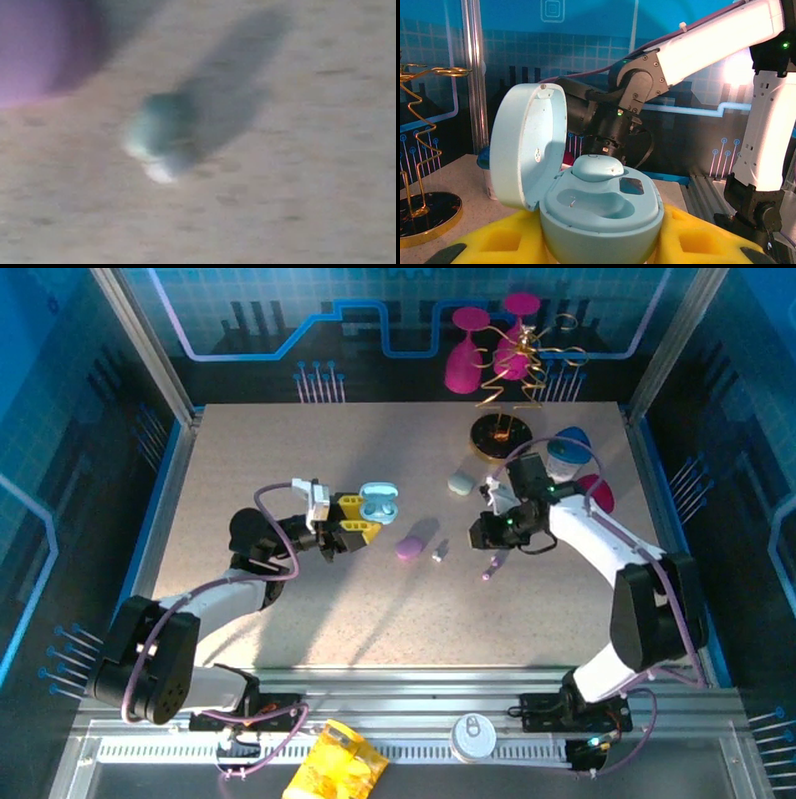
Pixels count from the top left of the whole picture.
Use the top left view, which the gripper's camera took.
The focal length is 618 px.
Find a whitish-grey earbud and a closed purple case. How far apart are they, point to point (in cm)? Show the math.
Whitish-grey earbud: pixel (160, 135), depth ≈ 18.6 cm
Closed purple case: pixel (15, 40), depth ≈ 18.9 cm
Difference across the image ≈ 5.4 cm
Depth difference = 18.9 - 18.6 = 0.3 cm
Straight-line distance = sqrt(difference across the image^2 + depth difference^2) = sqrt(5.4^2 + 0.3^2) = 5.4 cm
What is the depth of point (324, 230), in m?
0.18
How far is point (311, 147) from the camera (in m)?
0.17
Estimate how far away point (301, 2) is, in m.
0.17
